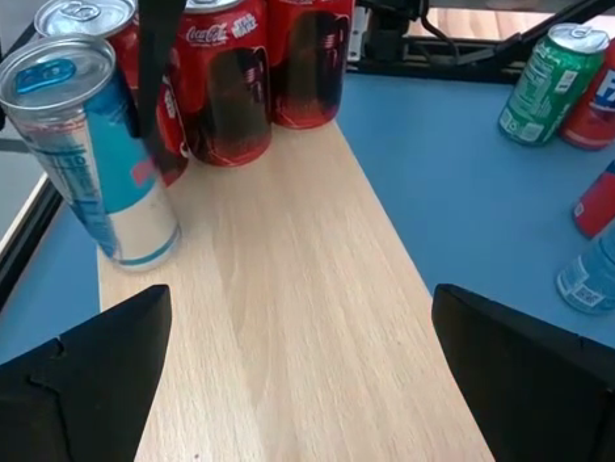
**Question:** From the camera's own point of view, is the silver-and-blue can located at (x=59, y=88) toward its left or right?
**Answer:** Left.

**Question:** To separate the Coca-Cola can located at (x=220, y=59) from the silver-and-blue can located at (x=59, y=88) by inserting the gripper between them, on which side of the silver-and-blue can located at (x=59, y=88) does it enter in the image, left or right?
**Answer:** Right.

